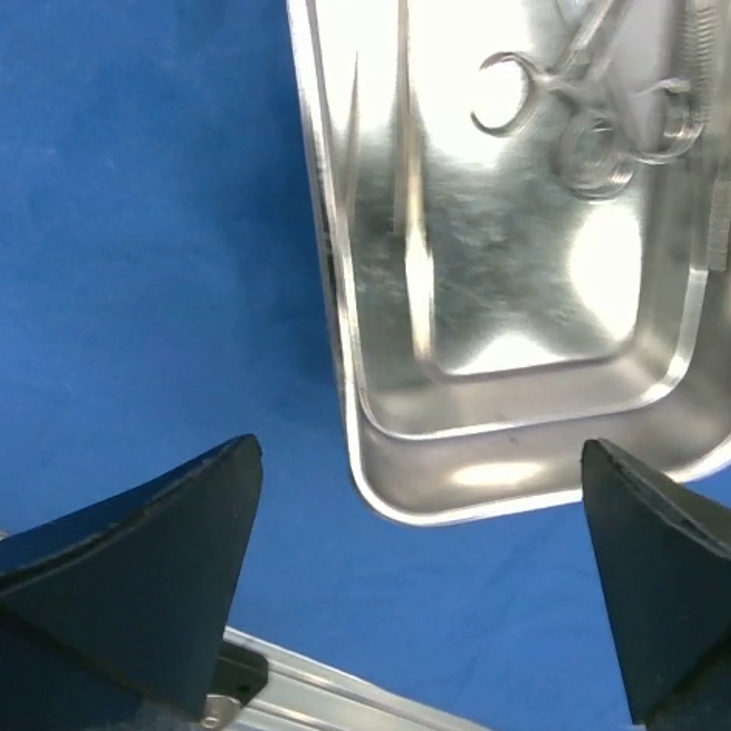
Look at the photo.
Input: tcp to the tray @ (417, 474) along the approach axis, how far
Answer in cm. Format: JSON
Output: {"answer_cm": 4.2}
